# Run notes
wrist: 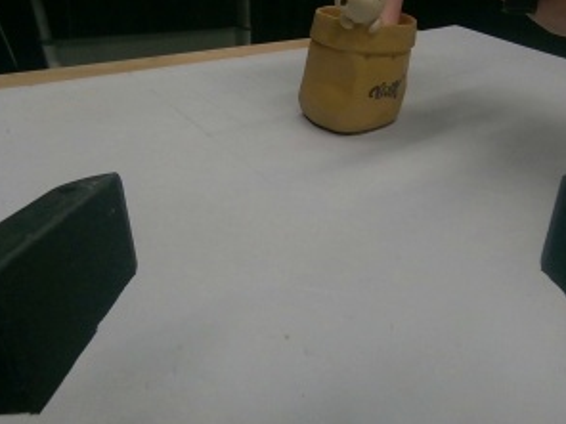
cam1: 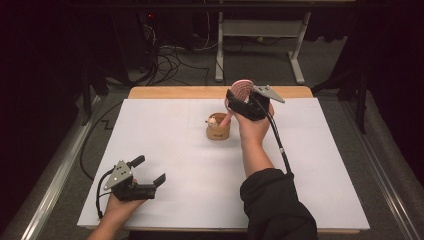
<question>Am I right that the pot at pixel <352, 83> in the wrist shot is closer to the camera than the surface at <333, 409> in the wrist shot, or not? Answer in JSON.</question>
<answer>{"answer": false}</answer>
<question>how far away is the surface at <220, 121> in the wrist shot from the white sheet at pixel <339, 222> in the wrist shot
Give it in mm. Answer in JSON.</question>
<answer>{"answer_mm": 145}</answer>
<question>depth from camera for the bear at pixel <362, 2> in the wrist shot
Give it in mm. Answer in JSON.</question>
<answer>{"answer_mm": 253}</answer>
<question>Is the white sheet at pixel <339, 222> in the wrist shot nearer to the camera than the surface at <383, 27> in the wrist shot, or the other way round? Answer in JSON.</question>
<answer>{"answer": "white sheet at pixel <339, 222> in the wrist shot"}</answer>
